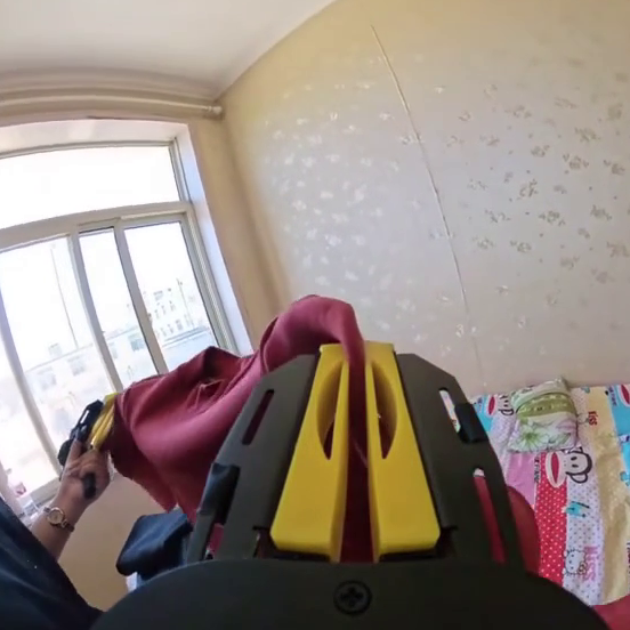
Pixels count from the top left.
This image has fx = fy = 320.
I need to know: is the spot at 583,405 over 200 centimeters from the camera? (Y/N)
N.

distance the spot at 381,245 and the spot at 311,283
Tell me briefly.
I'd say 54 centimeters.

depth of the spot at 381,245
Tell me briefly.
Close to 159 centimeters.

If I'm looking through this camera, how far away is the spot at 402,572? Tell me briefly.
Maybe 4 centimeters.

